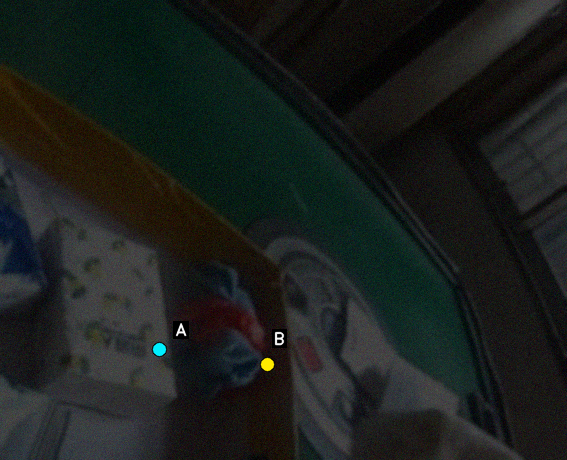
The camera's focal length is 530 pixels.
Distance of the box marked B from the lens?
Approx. 24.2 centimetres
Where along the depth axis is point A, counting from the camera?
Approx. 19.7 centimetres
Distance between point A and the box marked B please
Approx. 6.2 centimetres
